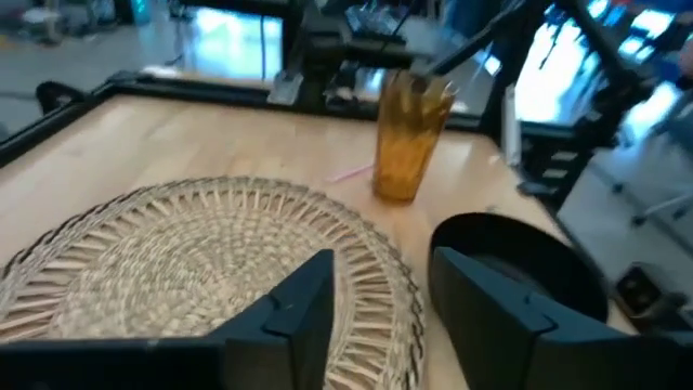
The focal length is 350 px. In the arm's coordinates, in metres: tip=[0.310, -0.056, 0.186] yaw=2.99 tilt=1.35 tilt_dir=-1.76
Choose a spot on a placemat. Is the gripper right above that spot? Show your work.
Placemat: pixel (155, 264)
Spot straight below the gripper: below the image
Gap right in the image ≈ -0.171 m
Gap up in the image ≈ 0.166 m
Image right, in the arm's axes = (cos(yaw), sin(yaw)) = (cos(2.99), sin(2.99)) = (-0.989, 0.151)
Image up, in the arm's axes = (-sin(yaw), cos(yaw)) = (-0.151, -0.989)
Move = gap right × image right + gap up × image up = -0.171 × (-0.989, 0.151) + 0.166 × (-0.151, -0.989) = (0.144, -0.190) m
Goal = tip + move = (0.310, -0.056) + (0.144, -0.190) = (0.454, -0.246) m
Length of the move = √(0.144² + (-0.190)²) = 0.238 m
Lined up (within 0.02 m)? 0.238 ≥ 0.02, so no
